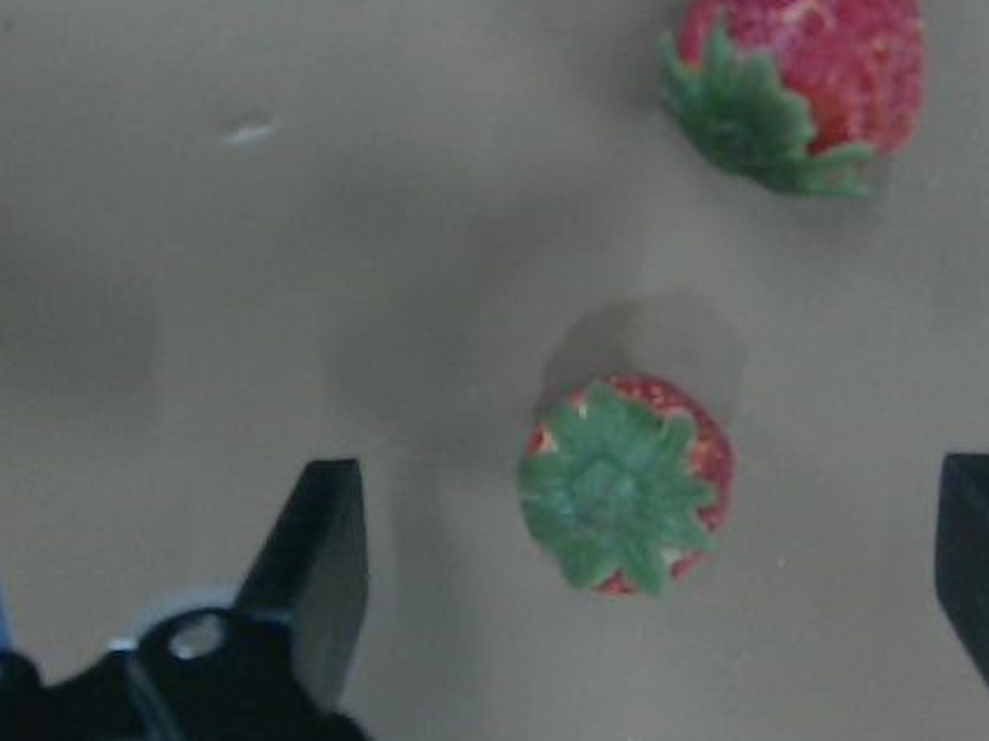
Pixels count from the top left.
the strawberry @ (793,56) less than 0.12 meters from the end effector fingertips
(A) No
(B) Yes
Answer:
B
